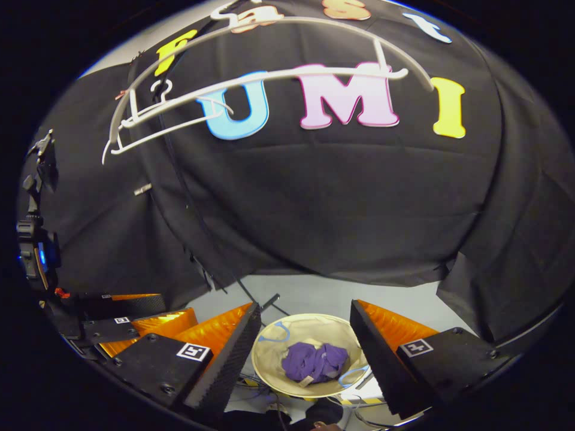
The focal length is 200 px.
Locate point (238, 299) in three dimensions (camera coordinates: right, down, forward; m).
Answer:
(-0.316, 0.595, 1.068)

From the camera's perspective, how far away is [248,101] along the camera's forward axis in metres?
0.562

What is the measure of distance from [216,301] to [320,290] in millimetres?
693

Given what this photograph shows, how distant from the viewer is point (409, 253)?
778 mm

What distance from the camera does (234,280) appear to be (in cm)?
118.3

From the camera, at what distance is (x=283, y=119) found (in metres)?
0.581

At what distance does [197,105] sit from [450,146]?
0.982 metres

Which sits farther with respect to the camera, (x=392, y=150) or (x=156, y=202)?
(x=156, y=202)

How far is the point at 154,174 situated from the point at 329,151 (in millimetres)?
861

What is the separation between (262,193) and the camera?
778 millimetres

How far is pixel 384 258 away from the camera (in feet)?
2.696

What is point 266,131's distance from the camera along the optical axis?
0.622 metres

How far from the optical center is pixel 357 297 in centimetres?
87.4

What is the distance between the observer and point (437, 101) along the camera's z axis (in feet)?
1.225

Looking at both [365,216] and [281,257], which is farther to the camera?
[281,257]

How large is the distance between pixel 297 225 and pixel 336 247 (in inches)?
8.63

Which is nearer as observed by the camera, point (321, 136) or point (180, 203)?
point (321, 136)

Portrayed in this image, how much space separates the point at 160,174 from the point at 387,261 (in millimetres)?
1270

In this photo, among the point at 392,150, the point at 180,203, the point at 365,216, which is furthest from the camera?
the point at 180,203

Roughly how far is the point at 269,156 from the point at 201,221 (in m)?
0.363

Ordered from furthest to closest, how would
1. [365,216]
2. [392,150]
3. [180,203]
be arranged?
[180,203], [365,216], [392,150]

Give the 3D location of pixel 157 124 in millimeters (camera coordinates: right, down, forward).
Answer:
(-633, -493, 653)

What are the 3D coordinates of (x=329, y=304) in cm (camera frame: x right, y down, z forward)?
(21.6, 53.1, 88.8)
